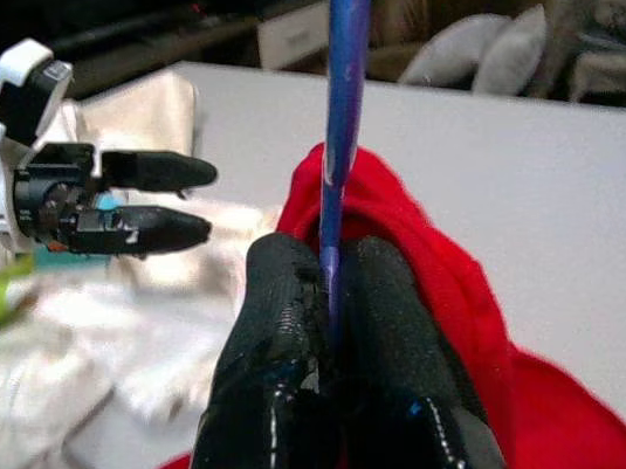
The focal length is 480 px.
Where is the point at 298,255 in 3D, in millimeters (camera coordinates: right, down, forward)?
(-2, 4, 79)

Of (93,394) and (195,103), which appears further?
(195,103)

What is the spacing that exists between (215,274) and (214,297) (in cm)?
2.3

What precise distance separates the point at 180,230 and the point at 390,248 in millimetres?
219

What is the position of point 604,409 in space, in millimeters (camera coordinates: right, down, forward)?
(168, 101, 283)

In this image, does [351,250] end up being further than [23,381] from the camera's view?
No

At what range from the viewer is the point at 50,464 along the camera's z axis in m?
0.274

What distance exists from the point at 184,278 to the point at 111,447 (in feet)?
0.408

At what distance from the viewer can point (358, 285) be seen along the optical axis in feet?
0.250

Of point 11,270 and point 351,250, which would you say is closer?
point 351,250

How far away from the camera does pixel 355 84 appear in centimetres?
6.8

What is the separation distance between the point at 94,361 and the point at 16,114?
0.525ft

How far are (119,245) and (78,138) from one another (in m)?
0.346

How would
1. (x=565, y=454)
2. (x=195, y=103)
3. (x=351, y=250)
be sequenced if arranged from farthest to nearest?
(x=195, y=103)
(x=565, y=454)
(x=351, y=250)

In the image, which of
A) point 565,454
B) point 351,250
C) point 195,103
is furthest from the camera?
point 195,103

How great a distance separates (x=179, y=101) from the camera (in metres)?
0.658

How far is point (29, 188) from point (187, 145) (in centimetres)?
33.7

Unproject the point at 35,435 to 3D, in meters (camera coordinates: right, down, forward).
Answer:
(-0.168, 0.122, 0.281)

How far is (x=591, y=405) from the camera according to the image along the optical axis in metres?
0.285

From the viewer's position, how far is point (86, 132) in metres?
0.576

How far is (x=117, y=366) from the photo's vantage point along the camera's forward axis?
30.3cm

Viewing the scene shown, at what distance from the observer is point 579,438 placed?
0.272 m

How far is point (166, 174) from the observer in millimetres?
370
